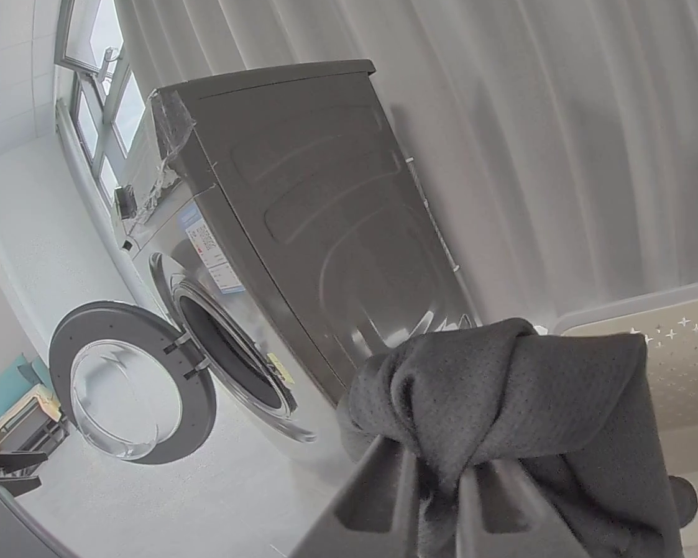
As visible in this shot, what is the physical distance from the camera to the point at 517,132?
55.0 cm

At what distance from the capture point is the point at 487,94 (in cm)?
53.3

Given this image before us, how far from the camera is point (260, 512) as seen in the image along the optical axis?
2.719 ft

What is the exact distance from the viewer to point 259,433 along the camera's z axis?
3.836ft

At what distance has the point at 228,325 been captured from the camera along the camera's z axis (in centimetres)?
49.8

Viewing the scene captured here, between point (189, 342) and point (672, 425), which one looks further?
point (189, 342)

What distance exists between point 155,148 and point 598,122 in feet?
2.366

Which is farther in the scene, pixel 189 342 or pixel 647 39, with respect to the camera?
pixel 189 342

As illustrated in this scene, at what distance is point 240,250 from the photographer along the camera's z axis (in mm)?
355

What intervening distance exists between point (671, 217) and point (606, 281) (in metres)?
0.260

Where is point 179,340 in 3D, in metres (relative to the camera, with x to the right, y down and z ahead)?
(-0.399, 0.148, 0.744)

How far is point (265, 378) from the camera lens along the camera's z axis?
0.758 metres

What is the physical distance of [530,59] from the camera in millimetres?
492

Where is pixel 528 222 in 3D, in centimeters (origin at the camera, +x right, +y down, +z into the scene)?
(39.9, -12.4, 63.9)

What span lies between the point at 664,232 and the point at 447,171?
51.6 centimetres

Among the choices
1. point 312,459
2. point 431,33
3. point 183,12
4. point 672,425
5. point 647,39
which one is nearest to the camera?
point 647,39

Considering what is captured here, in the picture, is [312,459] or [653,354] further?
[312,459]

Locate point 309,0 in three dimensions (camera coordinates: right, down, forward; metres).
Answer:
(-0.140, -0.687, 0.648)

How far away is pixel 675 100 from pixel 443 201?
55.9cm

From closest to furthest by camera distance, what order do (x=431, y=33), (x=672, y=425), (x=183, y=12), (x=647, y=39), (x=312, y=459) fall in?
(x=647, y=39), (x=672, y=425), (x=431, y=33), (x=312, y=459), (x=183, y=12)

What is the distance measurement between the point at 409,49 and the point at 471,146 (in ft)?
0.902

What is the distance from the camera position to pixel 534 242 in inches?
25.87

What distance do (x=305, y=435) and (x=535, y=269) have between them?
0.641 m
